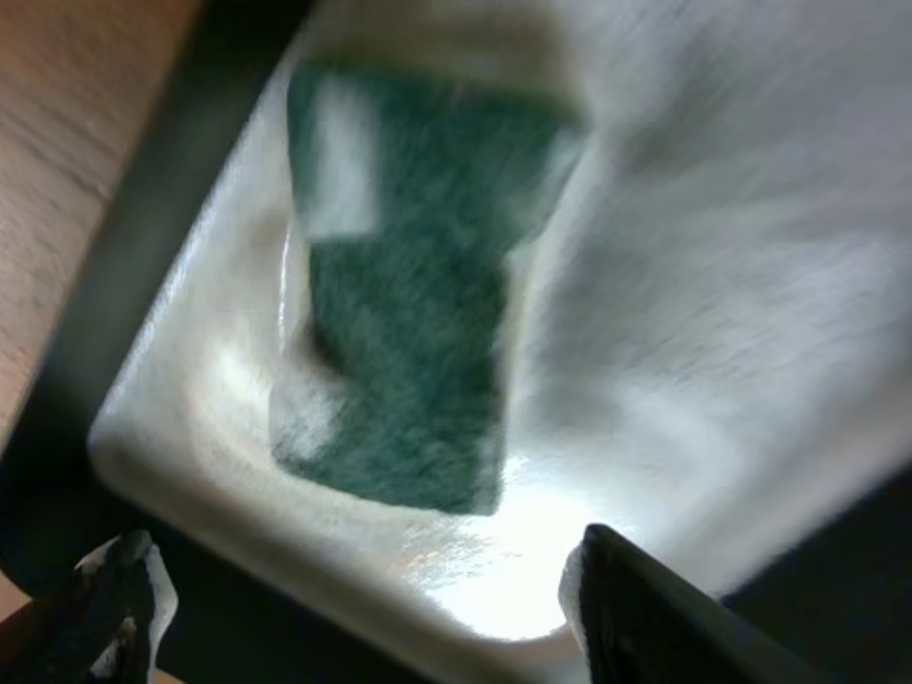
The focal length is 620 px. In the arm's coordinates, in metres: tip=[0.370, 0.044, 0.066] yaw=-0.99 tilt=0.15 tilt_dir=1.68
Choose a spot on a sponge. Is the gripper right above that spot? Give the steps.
Sponge: pixel (409, 325)
Spot straight below the gripper: (391, 436)
Offset right in the picture: about 0.003 m
Offset up in the picture: about 0.024 m
Picture right, in the arm's axes = (cos(yaw), sin(yaw)) = (cos(-0.99), sin(-0.99)) = (0.549, -0.836)
Picture up, in the arm's axes = (-sin(yaw), cos(yaw)) = (0.836, 0.549)
Move = offset right * picture right + offset up * picture up = 0.003 * (0.549, -0.836) + 0.024 * (0.836, 0.549) = (0.022, 0.011) m
New position = tip + move = (0.370, 0.044) + (0.022, 0.011) = (0.392, 0.055) m
Length of the move = sqrt(0.022^2 + 0.011^2) = 0.025 m
Lined up (within 0.02 m)? 0.025 >= 0.02, so no
